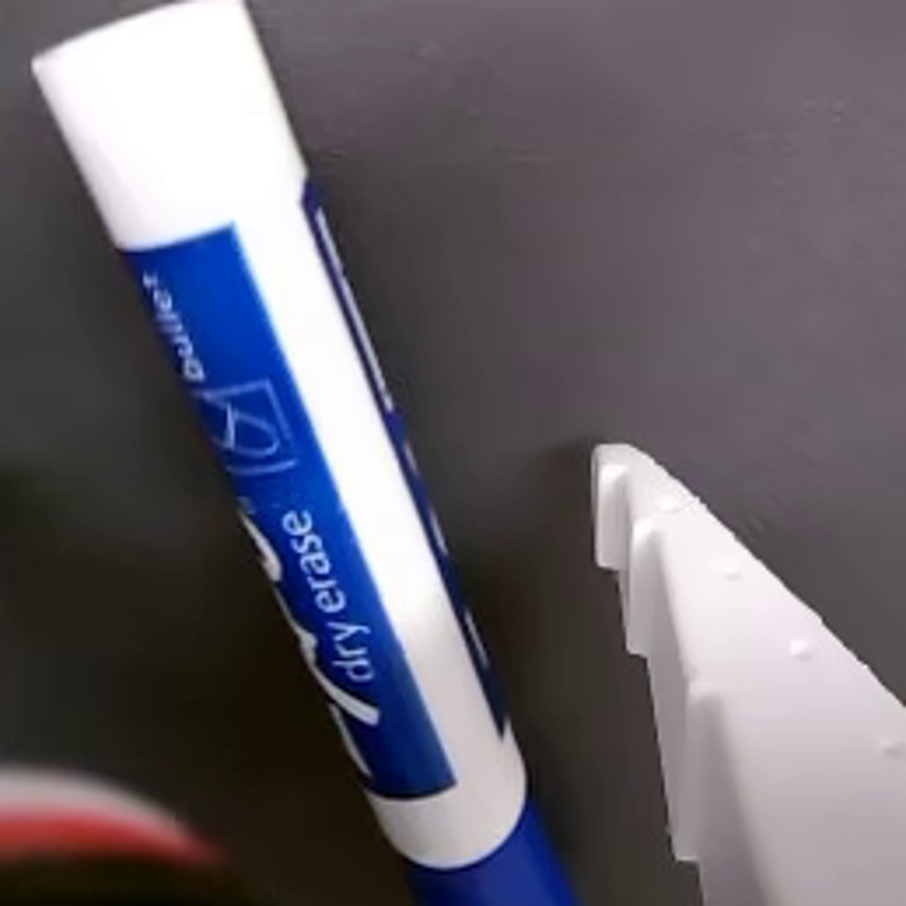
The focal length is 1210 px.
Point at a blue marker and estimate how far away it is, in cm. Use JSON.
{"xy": [166, 103], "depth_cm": 9.9}
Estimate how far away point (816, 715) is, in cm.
8.9
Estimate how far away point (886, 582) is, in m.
0.135
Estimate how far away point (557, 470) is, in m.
0.131
